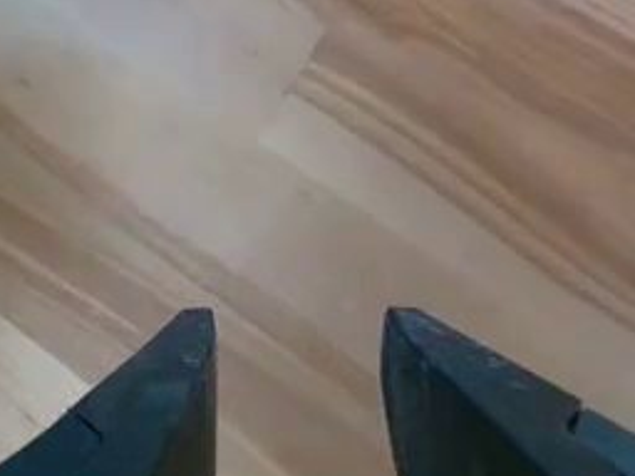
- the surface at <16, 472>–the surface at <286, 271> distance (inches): 6.6
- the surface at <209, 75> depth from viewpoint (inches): 9.3
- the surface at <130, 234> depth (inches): 9.3
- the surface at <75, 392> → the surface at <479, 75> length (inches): 5.9
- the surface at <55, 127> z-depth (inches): 9.5
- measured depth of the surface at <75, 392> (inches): 9.4
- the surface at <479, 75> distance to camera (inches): 8.8
